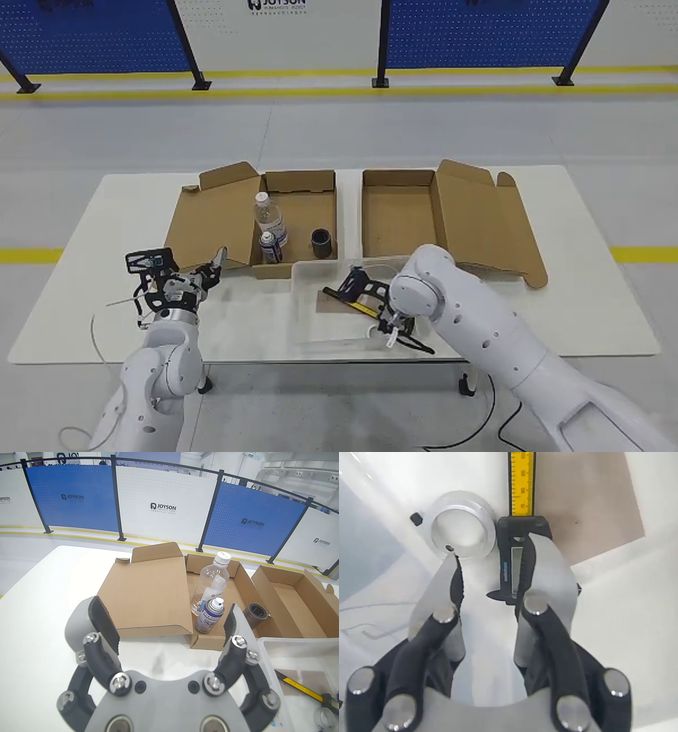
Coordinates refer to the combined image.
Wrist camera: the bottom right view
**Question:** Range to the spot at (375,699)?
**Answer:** ~66 millimeters.

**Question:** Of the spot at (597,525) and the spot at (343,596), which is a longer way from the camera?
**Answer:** The spot at (343,596).

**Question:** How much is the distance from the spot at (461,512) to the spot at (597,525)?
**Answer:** ~93 millimeters.

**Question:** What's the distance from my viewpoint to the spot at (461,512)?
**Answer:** ~144 millimeters.

